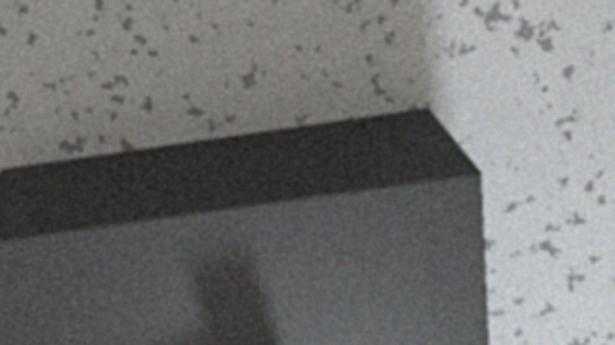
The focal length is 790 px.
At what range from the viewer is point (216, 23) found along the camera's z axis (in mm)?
301

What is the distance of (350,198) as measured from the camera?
263 millimetres

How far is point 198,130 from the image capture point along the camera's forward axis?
318 millimetres

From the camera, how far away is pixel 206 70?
308 millimetres

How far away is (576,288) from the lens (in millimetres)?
368

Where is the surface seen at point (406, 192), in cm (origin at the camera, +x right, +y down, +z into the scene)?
(3.2, 0.6, 26.4)

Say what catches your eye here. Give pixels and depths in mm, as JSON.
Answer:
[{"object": "box", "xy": [241, 300], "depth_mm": 274}]

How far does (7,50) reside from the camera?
29.5 cm

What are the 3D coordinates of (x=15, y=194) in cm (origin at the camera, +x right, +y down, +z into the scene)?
(-10.9, 0.8, 28.8)

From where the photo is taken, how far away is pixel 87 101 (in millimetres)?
307

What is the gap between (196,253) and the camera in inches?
10.42
